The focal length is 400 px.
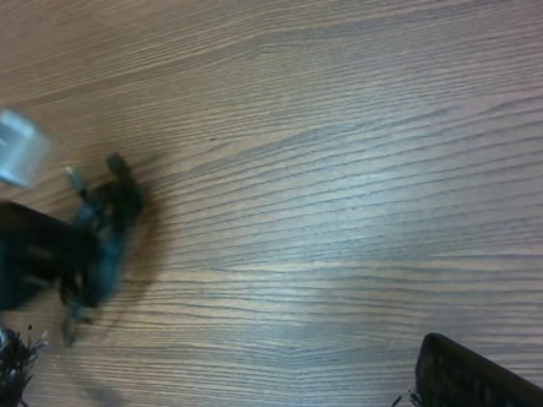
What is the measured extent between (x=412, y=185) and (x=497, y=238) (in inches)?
2.92

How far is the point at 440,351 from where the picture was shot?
9.1 cm

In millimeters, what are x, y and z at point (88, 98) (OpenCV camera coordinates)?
(-204, -118, 425)

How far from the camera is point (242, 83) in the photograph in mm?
389

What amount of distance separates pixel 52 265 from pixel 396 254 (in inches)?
10.80

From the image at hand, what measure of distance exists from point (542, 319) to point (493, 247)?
0.201 ft

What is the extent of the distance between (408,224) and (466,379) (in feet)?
0.902

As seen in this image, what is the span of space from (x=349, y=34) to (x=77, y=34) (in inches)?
11.97

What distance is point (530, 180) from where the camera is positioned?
332 millimetres

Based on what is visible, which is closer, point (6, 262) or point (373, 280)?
point (6, 262)

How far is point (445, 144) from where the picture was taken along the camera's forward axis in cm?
34.6

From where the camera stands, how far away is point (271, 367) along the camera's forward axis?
356 millimetres

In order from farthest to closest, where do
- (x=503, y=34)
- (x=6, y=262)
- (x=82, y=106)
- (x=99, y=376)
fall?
1. (x=82, y=106)
2. (x=99, y=376)
3. (x=503, y=34)
4. (x=6, y=262)

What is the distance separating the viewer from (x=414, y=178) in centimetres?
34.8

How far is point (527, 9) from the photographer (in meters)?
0.345

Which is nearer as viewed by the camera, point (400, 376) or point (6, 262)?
point (6, 262)

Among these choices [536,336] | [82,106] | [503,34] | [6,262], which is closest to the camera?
[6,262]

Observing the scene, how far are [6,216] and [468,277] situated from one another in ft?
1.131

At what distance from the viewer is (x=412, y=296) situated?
1.114 feet

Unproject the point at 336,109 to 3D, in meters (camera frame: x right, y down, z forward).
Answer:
(0.057, -0.084, 0.367)

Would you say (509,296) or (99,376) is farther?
(99,376)

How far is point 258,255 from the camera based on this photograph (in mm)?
369

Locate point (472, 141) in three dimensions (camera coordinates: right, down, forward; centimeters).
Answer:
(16.2, -5.0, 34.3)
